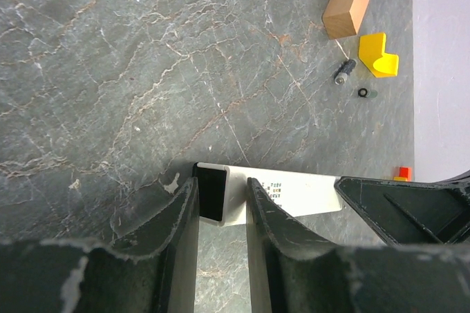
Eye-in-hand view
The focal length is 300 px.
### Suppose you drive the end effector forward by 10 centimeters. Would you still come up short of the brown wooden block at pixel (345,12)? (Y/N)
Y

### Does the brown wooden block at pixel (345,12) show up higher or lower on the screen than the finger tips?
Higher

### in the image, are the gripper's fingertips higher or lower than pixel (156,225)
Higher

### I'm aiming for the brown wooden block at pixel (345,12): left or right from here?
Right

